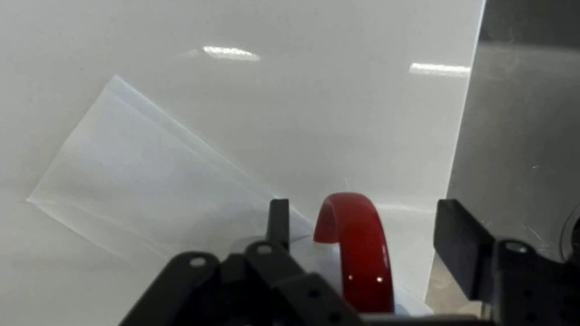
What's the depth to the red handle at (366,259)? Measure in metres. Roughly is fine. 0.14
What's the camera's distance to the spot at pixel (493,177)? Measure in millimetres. 412
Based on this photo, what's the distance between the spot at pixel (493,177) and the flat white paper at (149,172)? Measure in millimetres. 337
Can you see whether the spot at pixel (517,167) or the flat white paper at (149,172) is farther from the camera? spot at pixel (517,167)
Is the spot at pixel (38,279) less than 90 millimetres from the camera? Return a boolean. False
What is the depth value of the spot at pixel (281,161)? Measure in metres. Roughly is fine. 0.21
